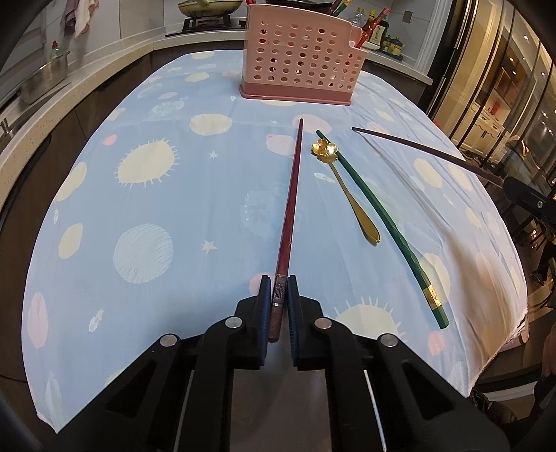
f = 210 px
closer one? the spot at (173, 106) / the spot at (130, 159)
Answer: The closer one is the spot at (130, 159).
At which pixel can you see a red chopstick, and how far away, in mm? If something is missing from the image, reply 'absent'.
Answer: (291, 202), 163 mm
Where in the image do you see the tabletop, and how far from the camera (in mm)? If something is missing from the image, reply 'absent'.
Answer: (146, 194), 151 mm
